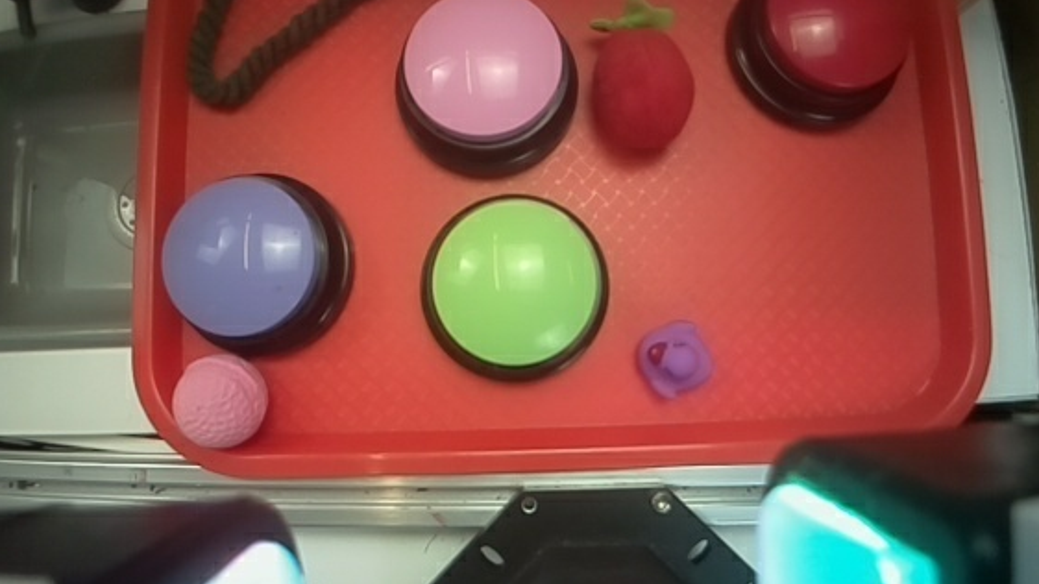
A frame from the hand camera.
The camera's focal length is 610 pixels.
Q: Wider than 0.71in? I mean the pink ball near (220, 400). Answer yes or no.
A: yes
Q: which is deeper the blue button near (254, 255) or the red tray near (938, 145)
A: the red tray
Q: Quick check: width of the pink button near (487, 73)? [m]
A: 0.07m
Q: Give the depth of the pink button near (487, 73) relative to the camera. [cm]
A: 27cm
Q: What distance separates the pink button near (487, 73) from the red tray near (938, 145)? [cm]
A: 23cm
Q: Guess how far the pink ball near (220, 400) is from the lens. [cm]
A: 25cm
